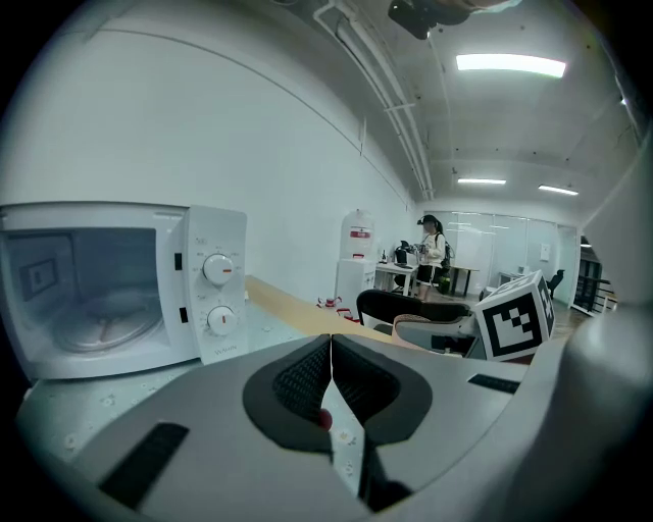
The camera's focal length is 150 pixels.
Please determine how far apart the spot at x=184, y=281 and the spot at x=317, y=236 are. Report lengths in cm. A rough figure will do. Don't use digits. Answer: one hundred twelve centimetres
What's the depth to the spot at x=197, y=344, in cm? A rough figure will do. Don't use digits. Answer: seventeen centimetres
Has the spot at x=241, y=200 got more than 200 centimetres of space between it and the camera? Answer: no
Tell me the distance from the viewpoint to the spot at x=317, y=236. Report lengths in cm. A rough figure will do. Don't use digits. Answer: one hundred twenty-six centimetres
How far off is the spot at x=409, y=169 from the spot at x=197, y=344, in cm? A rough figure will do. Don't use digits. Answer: four hundred eighty-eight centimetres
